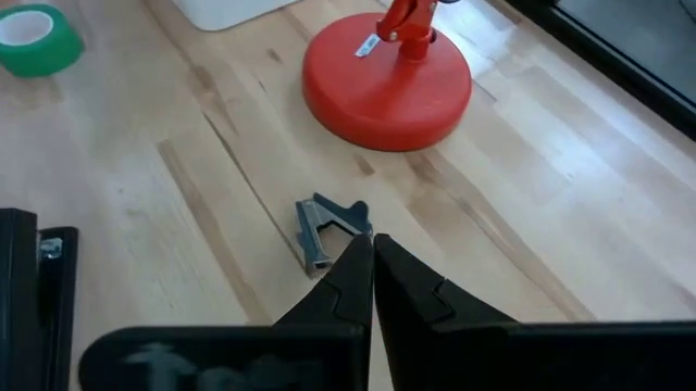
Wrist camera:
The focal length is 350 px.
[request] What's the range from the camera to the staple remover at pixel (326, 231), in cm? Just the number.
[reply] 24.7
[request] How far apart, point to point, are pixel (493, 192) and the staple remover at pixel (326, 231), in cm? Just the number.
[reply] 13.5
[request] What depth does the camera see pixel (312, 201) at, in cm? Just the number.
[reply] 24.4
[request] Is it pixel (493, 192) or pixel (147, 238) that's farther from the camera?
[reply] pixel (493, 192)
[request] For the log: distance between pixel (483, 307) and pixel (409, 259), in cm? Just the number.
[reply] 2.7
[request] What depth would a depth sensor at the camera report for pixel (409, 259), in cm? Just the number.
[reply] 9.0
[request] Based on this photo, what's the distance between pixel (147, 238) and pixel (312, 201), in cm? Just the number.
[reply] 11.3
